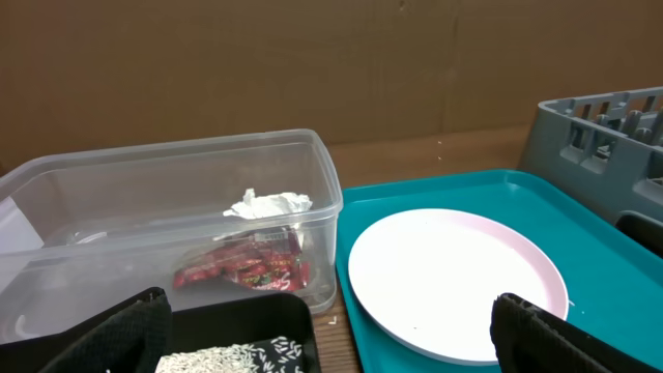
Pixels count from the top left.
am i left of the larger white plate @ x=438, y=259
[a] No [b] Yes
b
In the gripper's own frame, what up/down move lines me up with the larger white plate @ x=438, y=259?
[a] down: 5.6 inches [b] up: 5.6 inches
a
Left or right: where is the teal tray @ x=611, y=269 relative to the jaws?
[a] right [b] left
a
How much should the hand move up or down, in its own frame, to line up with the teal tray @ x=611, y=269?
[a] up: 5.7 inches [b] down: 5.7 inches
b
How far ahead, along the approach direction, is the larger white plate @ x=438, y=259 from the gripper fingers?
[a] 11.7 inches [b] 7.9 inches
b
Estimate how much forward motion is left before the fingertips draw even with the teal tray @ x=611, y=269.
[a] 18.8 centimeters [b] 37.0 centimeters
a
